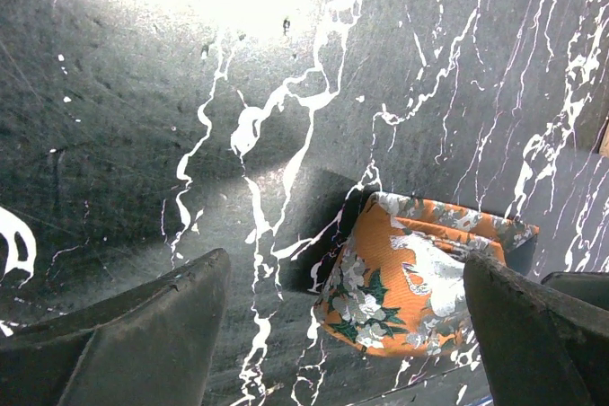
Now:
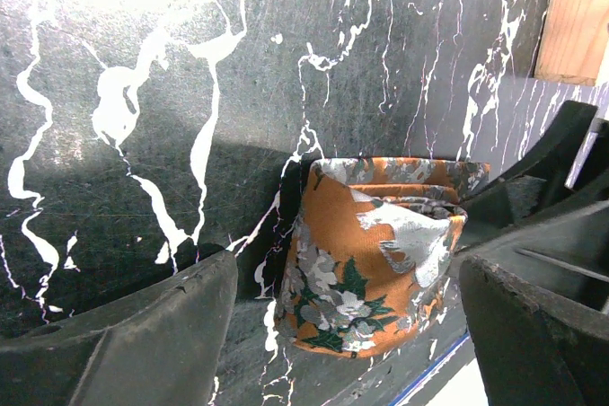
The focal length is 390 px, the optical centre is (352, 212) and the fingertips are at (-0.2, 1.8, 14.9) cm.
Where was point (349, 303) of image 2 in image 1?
[369, 304]
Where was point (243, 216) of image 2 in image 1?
[311, 222]
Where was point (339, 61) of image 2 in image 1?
[406, 119]
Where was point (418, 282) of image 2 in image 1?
[432, 308]
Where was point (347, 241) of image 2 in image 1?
[378, 254]
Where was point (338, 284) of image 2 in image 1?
[364, 286]
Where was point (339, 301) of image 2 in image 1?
[362, 300]
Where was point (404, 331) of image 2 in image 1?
[412, 346]
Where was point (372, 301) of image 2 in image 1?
[387, 308]
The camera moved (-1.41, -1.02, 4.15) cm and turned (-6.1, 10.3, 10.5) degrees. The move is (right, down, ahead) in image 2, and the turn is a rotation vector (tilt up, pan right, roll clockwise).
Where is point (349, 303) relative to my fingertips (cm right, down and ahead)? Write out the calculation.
Match in image 1: (369, 304)
Lens distortion: small
With the camera's turn undone = (369, 304) rotated by (6.1, -10.3, -10.5) degrees = (312, 263)
Shift in y = 263 − 303 = -40 px
Pixels from centre = 263 − 212 = 51 px
Depth = (focal length × move down − pixels from centre × move ahead) / shift = (390 × (-1.02) − 51 × 4.15) / (-40) = (-397.8 − 211.65) / (-40) = -609.45 / (-40) = 15.2 cm
Right of the camera = (x − centre x) × depth / focal length = (349 − 352) × 15.2 / 390 = -0.1 cm
Down from the camera = (y − centre y) × depth / focal length = (303 − 212) × 15.2 / 390 = 3.5 cm
Offset = (right, down, depth) − fingertips = (-0.1, 3.5, 15.2) − (-0.2, 1.8, 14.9) = (0.1, 1.7, 0.3) cm
Between the fingers? maybe
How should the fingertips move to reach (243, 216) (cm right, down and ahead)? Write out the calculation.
Match in image 1: (311, 222)
Lens distortion: small
With the camera's turn undone = (311, 222) rotated by (6.1, -10.3, -10.5) degrees = (237, 194)
Shift in y = 194 − 216 = -22 px
Pixels from centre = 194 − 212 = -18 px
Depth = (focal length × move down − pixels from centre × move ahead) / shift = (390 × (-1.02) − (-18) × 4.15) / (-22) = (-397.8 − (-74.7)) / (-22) = -323.1 / (-22) = 14.7 cm
Right of the camera = (x − centre x) × depth / focal length = (243 − 352) × 14.7 / 390 = -4.1 cm
Down from the camera = (y − centre y) × depth / focal length = (216 − 212) × 14.7 / 390 = 0.2 cm
Offset = (right, down, depth) − fingertips = (-4.1, 0.2, 14.7) − (-0.2, 1.8, 14.9) = (-3.9, -1.6, -0.2) cm
Between the fingers? maybe
